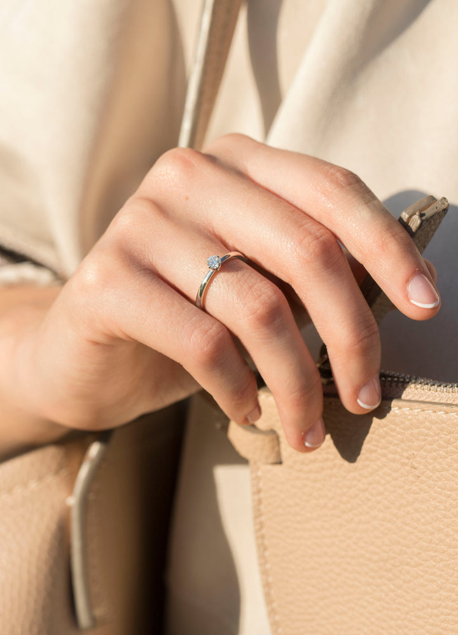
1. Q: distance between the surface at 238,467 and the solitaire ring at 213,270?
~10 cm.
2. From where this photo was taken, how far away is the surface at 238,467?
~27 cm.
3. How far does the camera sit from the solitaire ring at 213,270?
~19 cm.
4. How far does the camera sit from the surface at 135,55?
~26 cm.
5. Using depth, how far is the surface at 200,472 from the surface at 135,55?
~16 cm.
6. Of the two, the surface at 352,501 and the surface at 200,472, which is closest to the camera?
The surface at 352,501.
